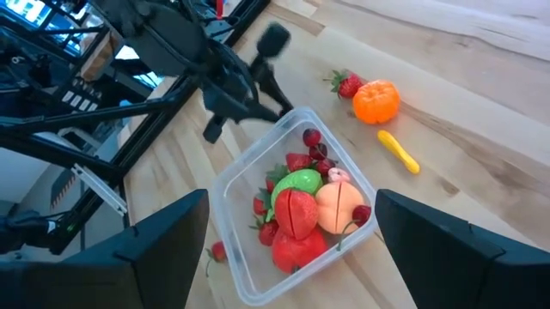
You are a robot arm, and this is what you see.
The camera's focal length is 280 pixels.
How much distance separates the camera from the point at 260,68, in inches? 14 in
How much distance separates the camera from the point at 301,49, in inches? 19 in
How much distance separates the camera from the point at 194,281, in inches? 16 in
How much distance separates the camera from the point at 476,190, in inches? 10 in
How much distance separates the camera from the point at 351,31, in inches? 17 in
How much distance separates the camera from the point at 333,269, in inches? 12 in
